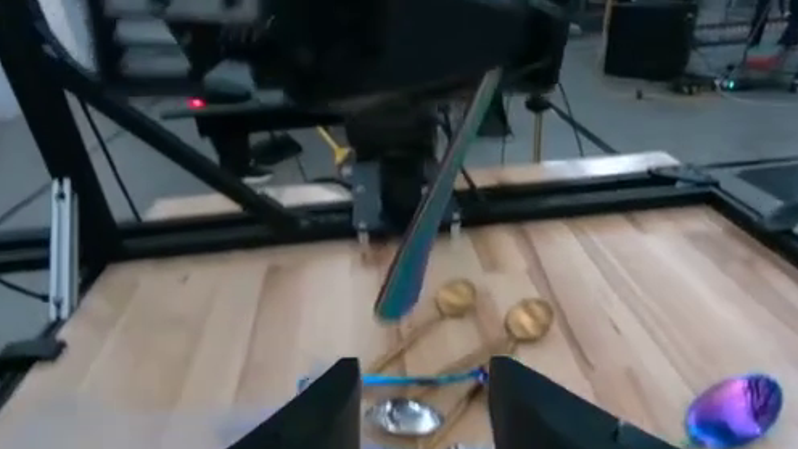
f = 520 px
Which way the gold spoon at pixel x=456, y=296 moves to reach the iridescent spoon at pixel x=734, y=412, left or right in the image: right.
Vertical direction in the photo, the gold spoon at pixel x=456, y=296 to the iridescent spoon at pixel x=734, y=412: down.
